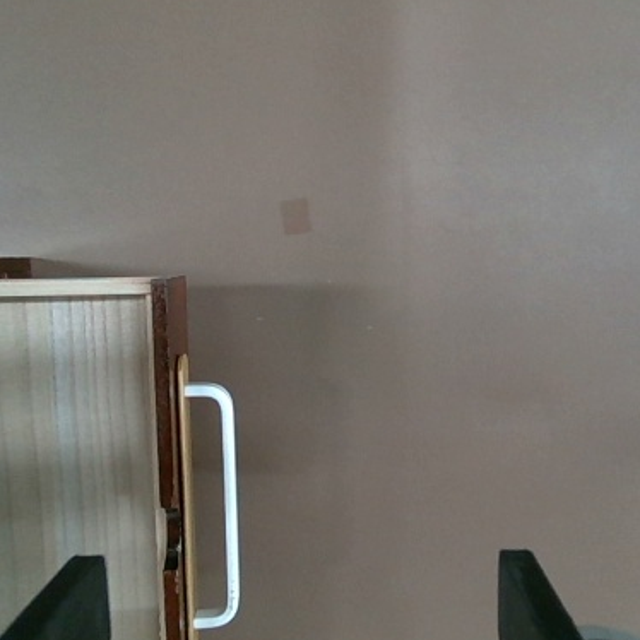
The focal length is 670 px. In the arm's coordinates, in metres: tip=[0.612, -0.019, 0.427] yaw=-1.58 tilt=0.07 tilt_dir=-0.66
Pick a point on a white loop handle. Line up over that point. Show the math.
White loop handle: at (207, 618)
Where the gripper would land: (309, 326)
Offset right in the picture ≈ -0.072 m
Offset up in the picture ≈ -0.183 m
Picture right, in the arm's axes = (cos(yaw), sin(yaw)) = (cos(-1.58), sin(-1.58)) = (-0.009, -1.000)
Picture up, in the arm's axes = (-sin(yaw), cos(yaw)) = (1.000, -0.009)
Move = offset right × picture right + offset up × picture up = -0.072 × (-0.009, -1.000) + (-0.183) × (1.000, -0.009) = (-0.182, 0.074) m
New position = tip + move = (0.612, -0.019) + (-0.182, 0.074) = (0.430, 0.055) m
Distance to move = √((-0.182)² + 0.074²) = 0.196 m
Lined up before the move (within 0.02 m)? 0.196 ≥ 0.02, so no
